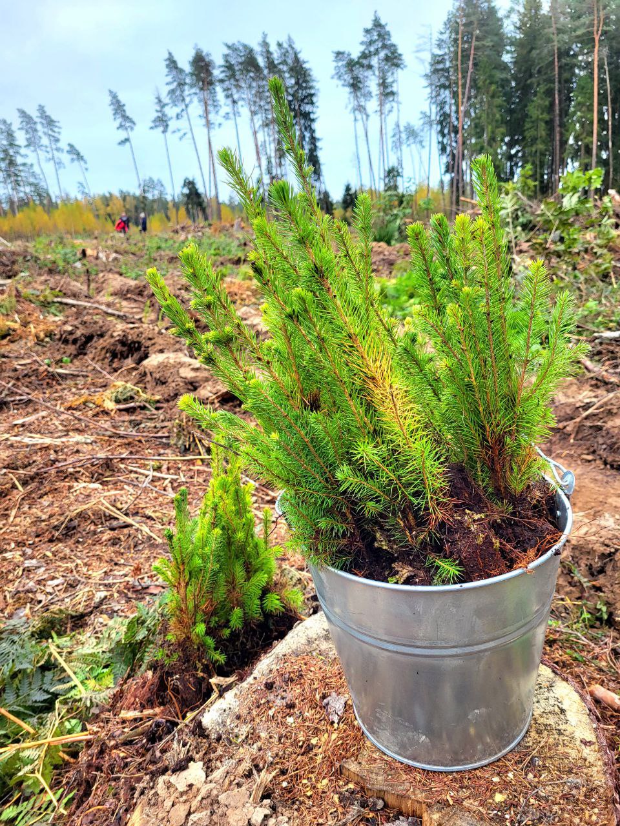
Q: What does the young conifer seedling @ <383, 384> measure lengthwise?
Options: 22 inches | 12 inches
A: 22 inches
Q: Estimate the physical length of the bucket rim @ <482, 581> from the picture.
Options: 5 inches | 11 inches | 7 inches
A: 11 inches
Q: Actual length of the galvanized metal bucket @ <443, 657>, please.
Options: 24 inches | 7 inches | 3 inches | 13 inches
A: 13 inches
